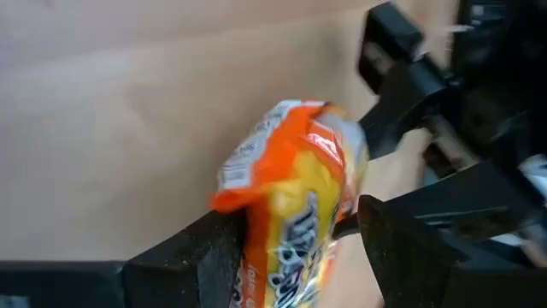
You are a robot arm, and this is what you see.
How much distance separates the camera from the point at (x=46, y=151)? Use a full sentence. From where the picture was taken, the point at (x=46, y=151) is about 8.1 centimeters away.
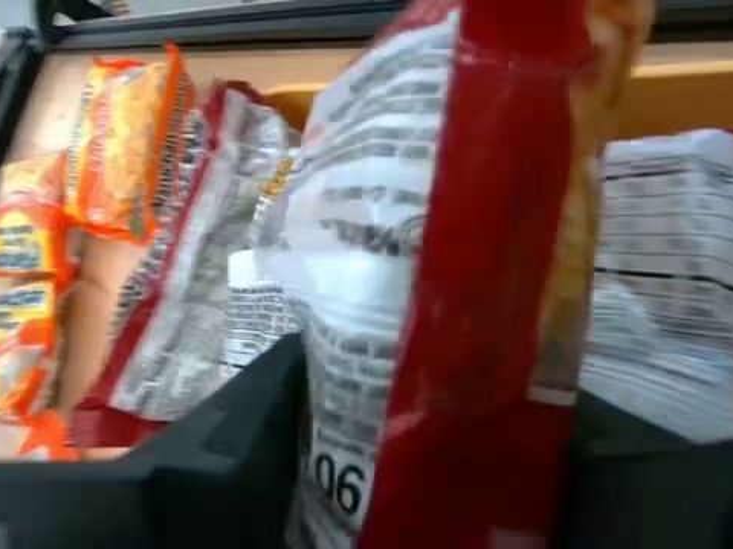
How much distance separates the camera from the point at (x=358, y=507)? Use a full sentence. From where the picture was taken, the point at (x=358, y=507) is about 6.7 centimeters away.
